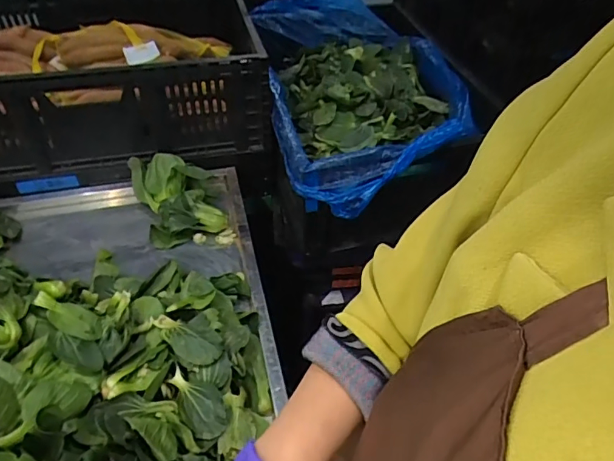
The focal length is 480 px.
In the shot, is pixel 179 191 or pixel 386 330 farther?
pixel 179 191

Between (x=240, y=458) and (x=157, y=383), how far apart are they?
10.73 inches

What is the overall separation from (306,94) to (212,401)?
24.06 inches

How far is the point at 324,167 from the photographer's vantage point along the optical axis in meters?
0.737

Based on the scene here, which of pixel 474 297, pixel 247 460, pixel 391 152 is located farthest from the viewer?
pixel 391 152

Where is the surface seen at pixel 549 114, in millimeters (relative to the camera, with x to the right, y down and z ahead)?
(120, -58, 240)

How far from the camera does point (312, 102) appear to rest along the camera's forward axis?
36.73 inches

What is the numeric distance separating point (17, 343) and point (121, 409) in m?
0.137

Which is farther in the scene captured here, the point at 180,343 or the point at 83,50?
the point at 83,50

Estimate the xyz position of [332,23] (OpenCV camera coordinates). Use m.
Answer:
(0.064, -0.511, 1.196)

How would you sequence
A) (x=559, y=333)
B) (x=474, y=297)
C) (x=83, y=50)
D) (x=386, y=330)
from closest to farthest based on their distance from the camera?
(x=559, y=333)
(x=474, y=297)
(x=386, y=330)
(x=83, y=50)

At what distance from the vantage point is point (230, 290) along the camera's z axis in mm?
710

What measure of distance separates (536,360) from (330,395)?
0.184 m

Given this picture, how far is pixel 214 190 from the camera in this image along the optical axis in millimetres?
907

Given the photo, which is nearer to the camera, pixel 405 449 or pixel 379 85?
pixel 405 449

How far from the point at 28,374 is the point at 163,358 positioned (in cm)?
14.3

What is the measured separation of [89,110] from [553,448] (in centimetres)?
81.9

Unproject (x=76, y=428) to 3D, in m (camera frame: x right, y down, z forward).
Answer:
(-0.247, 0.212, 0.519)

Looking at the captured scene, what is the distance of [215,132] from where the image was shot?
0.884 meters

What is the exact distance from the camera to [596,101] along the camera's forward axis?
218 mm

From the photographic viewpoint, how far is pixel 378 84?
3.083 feet

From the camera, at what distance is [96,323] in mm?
604

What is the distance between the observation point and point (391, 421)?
0.276 metres
